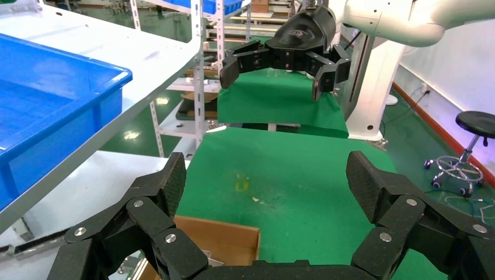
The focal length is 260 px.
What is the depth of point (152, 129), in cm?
240.8
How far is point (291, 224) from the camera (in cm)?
56.5
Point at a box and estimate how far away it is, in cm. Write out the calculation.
Pixel: (229, 239)
Edges: (212, 258), (218, 222)
Span in the image = √((218 - 212)² + (258 - 222)²) = 36 px
True span ≈ 7.0 cm
Depth = focal length × true span / span in the image = 260 × 7.0 / 36 = 50.6 cm
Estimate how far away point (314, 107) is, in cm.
133.5
